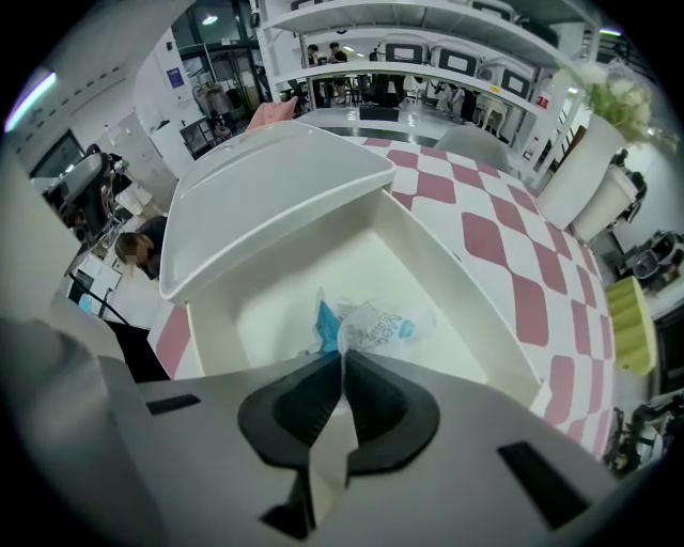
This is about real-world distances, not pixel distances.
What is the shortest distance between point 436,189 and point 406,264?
173mm

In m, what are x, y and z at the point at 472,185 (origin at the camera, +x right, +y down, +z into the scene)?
(0.243, -0.162, 0.234)

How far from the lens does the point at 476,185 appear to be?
234 millimetres

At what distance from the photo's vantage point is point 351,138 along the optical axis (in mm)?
360

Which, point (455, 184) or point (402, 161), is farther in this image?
point (402, 161)

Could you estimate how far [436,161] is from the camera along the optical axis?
0.277 m

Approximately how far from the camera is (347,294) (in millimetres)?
150

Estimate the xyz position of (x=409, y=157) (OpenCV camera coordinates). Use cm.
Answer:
(14.2, -24.3, 28.8)

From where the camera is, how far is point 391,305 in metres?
0.144

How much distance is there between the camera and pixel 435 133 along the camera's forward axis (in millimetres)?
788

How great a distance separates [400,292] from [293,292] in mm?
102

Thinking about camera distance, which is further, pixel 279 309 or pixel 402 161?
pixel 402 161

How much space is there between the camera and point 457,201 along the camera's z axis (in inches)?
8.34

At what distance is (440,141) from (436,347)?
77.9cm

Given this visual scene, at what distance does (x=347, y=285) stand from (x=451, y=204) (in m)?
0.205

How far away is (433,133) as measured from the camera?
31.08 inches

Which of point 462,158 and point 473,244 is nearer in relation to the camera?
point 473,244
